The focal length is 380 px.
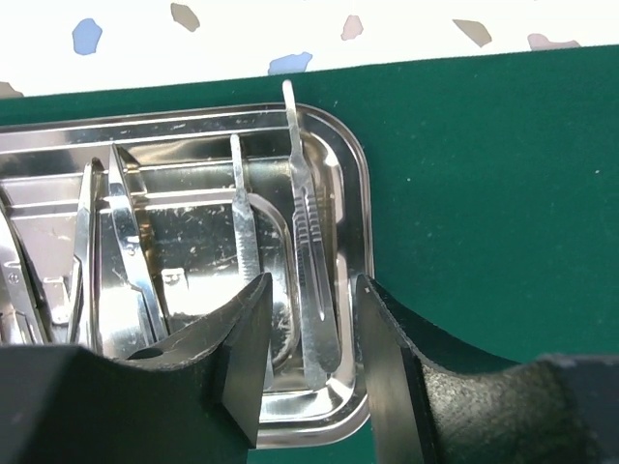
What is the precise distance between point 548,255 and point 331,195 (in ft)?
0.346

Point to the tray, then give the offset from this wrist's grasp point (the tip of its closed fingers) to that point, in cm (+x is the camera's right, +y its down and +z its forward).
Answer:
[367, 218], offset (2.4, -2.6, 2.1)

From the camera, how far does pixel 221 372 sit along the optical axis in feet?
0.239

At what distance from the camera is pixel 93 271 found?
0.181 m

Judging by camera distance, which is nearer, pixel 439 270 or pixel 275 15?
pixel 275 15

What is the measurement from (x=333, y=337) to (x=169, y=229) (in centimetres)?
9.4

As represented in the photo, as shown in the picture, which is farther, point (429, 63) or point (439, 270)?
point (439, 270)

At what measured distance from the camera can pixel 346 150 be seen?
0.533ft

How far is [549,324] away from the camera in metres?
0.184

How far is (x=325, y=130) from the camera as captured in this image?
0.161 m

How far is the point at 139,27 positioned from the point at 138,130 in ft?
0.141

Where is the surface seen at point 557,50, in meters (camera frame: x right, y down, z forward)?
(0.101, -0.078, 0.157)

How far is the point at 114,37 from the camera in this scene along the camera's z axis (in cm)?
16.0

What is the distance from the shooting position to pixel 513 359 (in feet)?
0.620

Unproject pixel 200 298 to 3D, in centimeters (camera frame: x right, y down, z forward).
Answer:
(-5.7, 2.9, 18.5)

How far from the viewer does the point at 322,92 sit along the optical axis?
6.40 inches

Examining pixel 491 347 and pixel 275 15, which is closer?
pixel 275 15

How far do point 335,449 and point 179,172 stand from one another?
0.540 feet
